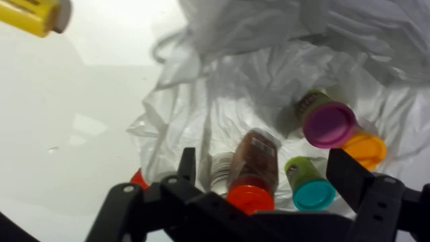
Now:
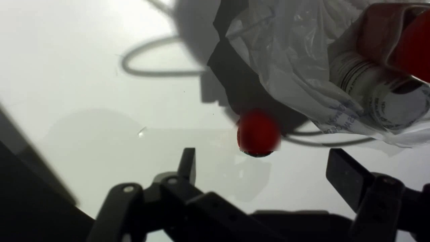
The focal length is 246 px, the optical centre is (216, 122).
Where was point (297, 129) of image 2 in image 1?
hidden
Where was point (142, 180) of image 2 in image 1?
[38, 183]
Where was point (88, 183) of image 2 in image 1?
out of view
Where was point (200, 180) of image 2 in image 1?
[91, 197]
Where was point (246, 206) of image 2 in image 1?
hidden
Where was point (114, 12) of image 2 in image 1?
[52, 60]
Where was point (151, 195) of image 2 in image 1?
on the gripper
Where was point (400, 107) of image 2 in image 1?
hidden
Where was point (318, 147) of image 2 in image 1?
hidden
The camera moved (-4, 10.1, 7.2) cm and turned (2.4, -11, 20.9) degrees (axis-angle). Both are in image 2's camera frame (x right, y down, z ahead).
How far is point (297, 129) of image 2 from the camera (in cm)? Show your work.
Match in image 1: hidden, so can't triangulate
Depth by eye: about 29.0 cm
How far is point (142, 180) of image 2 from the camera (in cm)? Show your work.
Match in image 1: (38, 183)
Lens distortion: small
Without the rotation = (38, 183) rotated by (-2.4, 11, -20.9) degrees = (130, 234)
Disparity in y = 234 - 180 = 54 px
Pixels from centre = 234 - 122 = 112 px
Depth = (focal length * move down - pixels from centre * move ahead) / disparity = (246 * 10.1 - 112 * 7.2) / 54 = (2484.6 - 806.4) / 54 = 1678.2 / 54 = 31.1 cm
